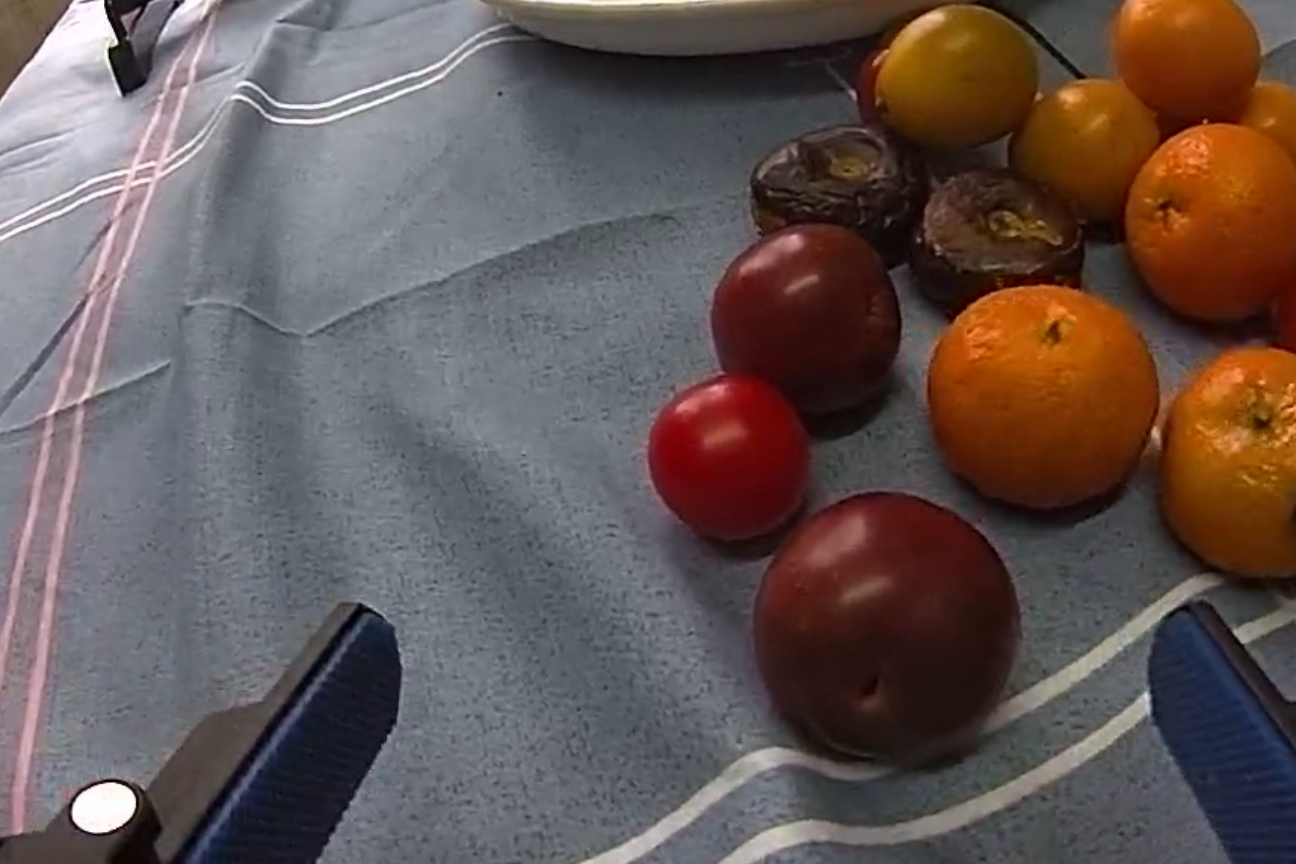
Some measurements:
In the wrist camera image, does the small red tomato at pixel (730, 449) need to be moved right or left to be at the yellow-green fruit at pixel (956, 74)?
right
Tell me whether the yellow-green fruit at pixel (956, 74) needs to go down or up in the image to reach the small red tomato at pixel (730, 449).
down
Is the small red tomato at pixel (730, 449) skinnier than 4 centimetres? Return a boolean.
True
